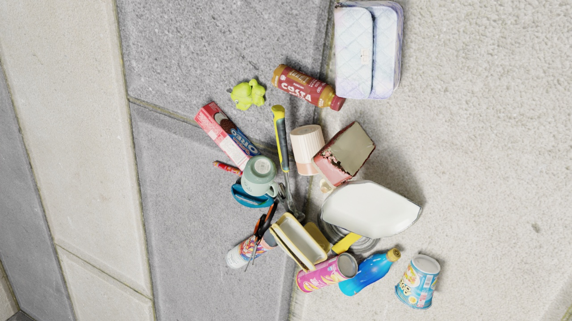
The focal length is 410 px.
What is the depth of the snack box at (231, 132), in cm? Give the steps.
Opposite edges: (201, 107), (249, 159)
Physical size across the line of sight ≈ 19.8 cm
Size in the image = √((249 - 201)² + (159 - 107)²) = 71 px
Distance from the camera = focal length · physical size / size in the image = 410 · 19.8 / 71 = 114.3 cm
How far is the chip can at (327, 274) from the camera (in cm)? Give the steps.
Opposite edges: (297, 286), (357, 262)
Physical size across the line of sight ≈ 18.3 cm
Size in the image = √((357 - 297)² + (286 - 262)²) = 65 px
Distance from the camera = focal length · physical size / size in the image = 410 · 18.3 / 65 = 115.4 cm
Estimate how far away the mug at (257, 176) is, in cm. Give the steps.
Opposite edges: (259, 155), (259, 196)
Physical size across the line of sight ≈ 10.8 cm
Size in the image = 196 - 155 = 41 px
Distance from the camera = focal length · physical size / size in the image = 410 · 10.8 / 41 = 108.0 cm
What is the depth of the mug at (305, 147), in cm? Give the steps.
Opposite edges: (304, 125), (314, 175)
Physical size across the line of sight ≈ 12.8 cm
Size in the image = √((314 - 304)² + (175 - 125)²) = 51 px
Distance from the camera = focal length · physical size / size in the image = 410 · 12.8 / 51 = 102.9 cm
